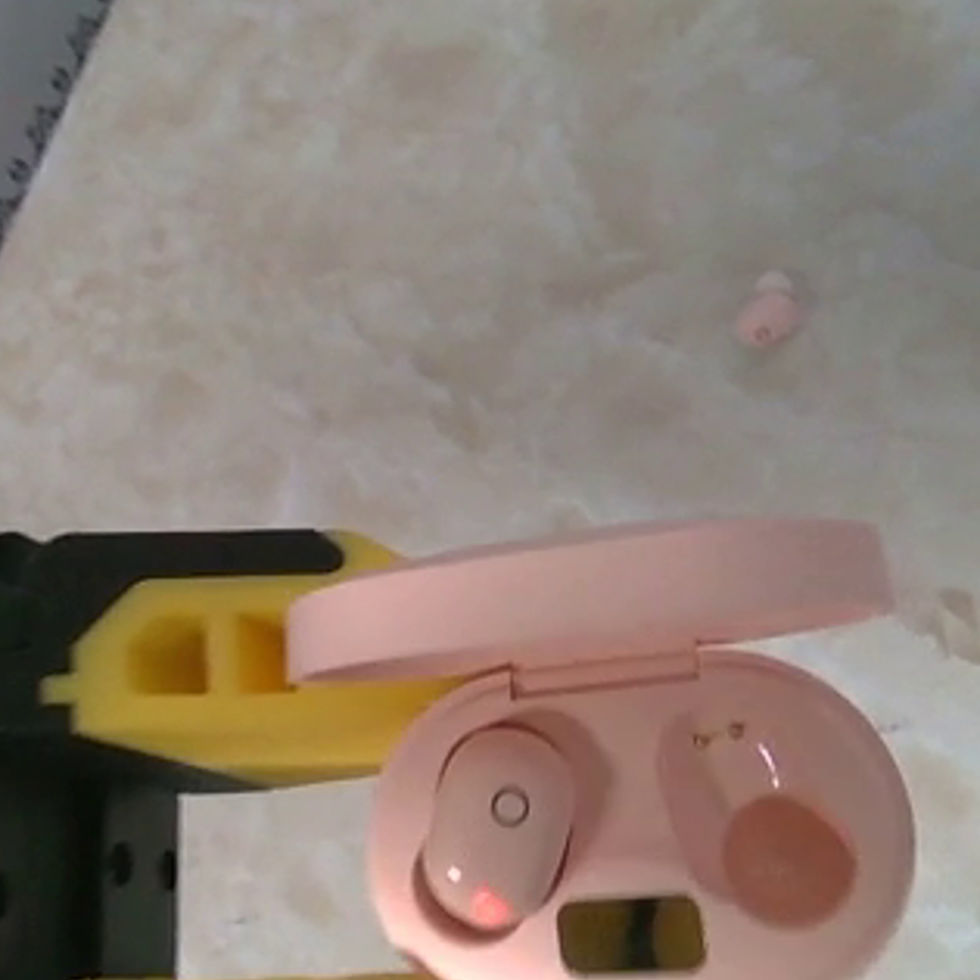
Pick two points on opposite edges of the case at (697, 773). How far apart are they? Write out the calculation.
True span: about 5.5 cm
Edge pixels: (376, 806), (887, 755)
Span in the image = sqrt((887 - 376)^2 + (806 - 755)^2) = 514 px
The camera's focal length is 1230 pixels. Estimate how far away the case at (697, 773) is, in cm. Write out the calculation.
Depth = focal length * true span / span in the image = 1230 * 5.5 / 514 = 13.2 cm
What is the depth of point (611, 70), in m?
0.484
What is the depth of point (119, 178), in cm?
61.9
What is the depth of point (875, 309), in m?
0.407
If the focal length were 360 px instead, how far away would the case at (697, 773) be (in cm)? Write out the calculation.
Depth = focal length * true span / span in the image = 360 * 5.5 / 514 = 3.9 cm
